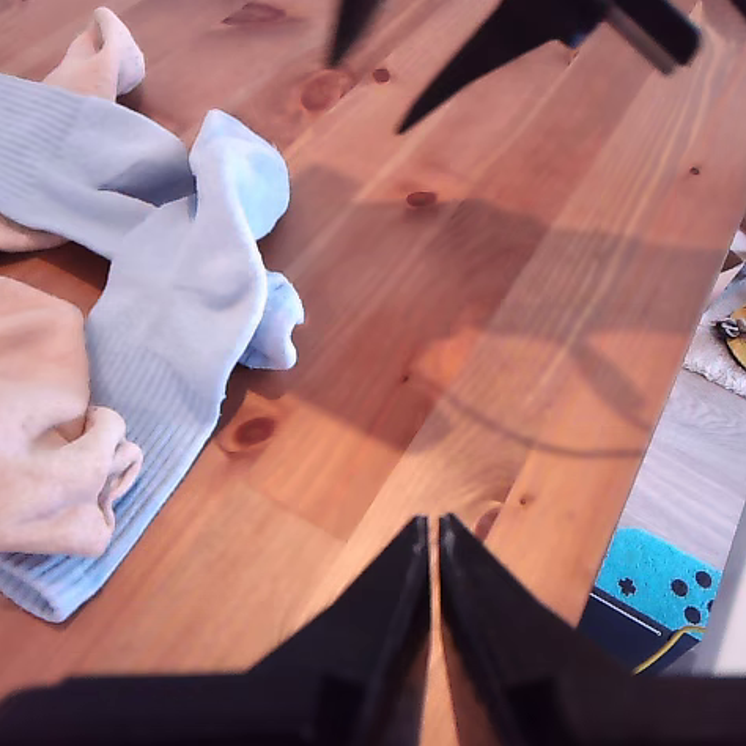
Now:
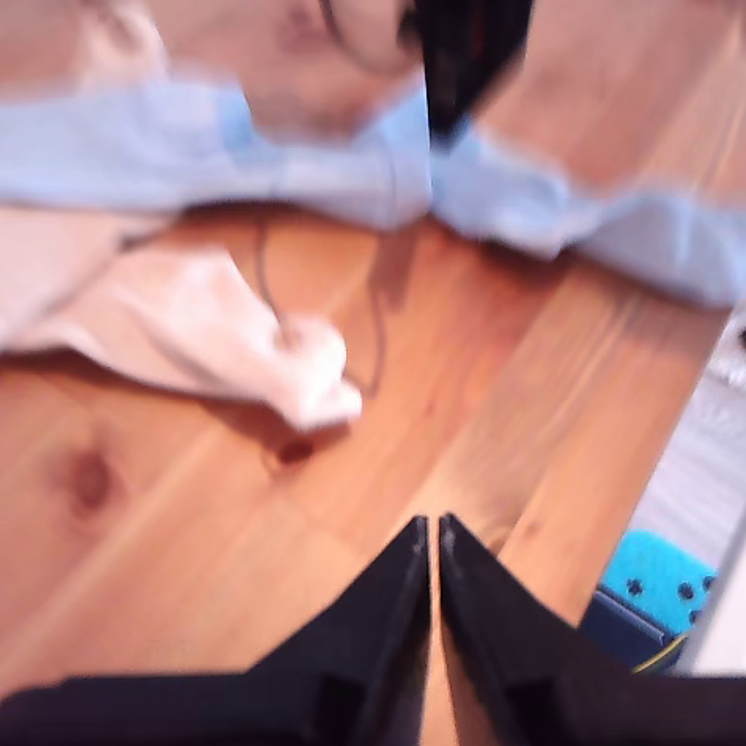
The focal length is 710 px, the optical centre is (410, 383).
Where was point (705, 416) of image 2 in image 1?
[685, 409]
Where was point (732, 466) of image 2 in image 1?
[716, 459]
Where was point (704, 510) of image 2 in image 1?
[690, 505]
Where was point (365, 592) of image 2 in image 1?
on the gripper
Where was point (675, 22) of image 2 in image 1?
out of view
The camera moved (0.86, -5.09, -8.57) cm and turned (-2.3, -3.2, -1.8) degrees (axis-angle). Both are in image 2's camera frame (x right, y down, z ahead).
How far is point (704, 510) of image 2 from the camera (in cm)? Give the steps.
Same point in image 1: (690, 505)
Lens distortion: small
Without the rotation = (690, 505) rotated by (2.3, 3.2, 1.8) degrees = (731, 488)
Shift in x = 731 - 704 = 27 px
Pixels from centre = 731 - 410 = 321 px
Depth = (focal length * move right - pixels from centre * move ahead) / shift = (710 * 0.86 - 321 * (-8.57)) / 27 = (610.6 - (-2750.97)) / 27 = 3361.57 / 27 = 124.5 cm
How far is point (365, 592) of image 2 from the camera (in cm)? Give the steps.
Same point in image 1: it moves with the camera, so can't triangulate
Depth by eye ~ 9.9 cm
